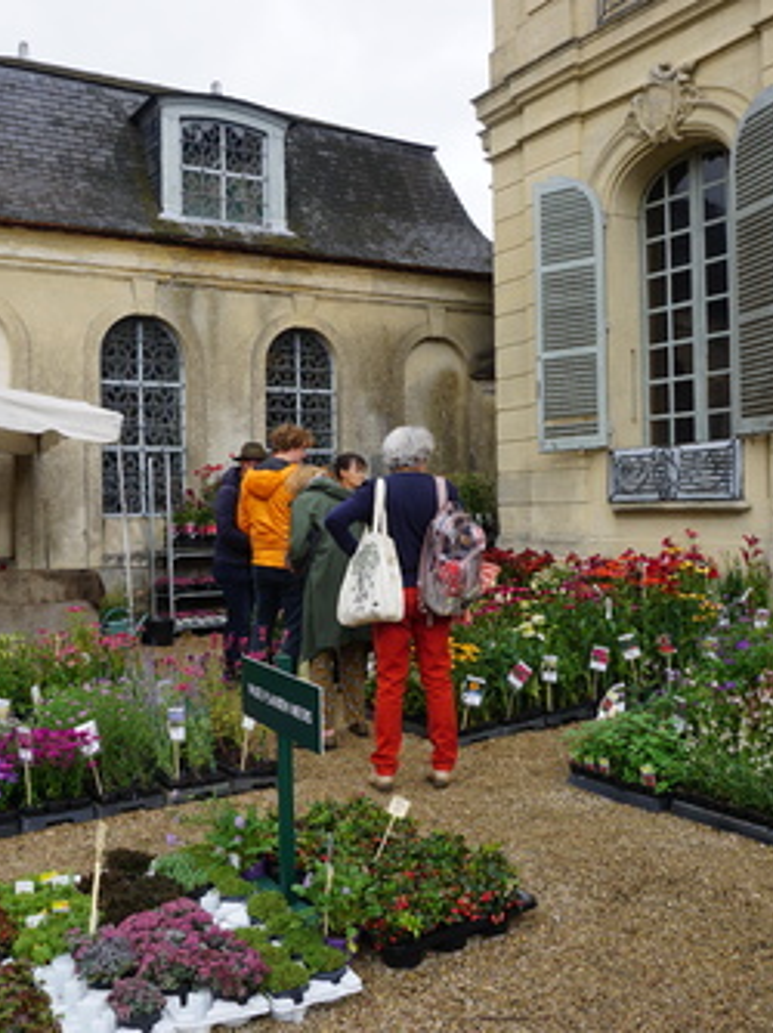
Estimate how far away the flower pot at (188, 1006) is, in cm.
279.3
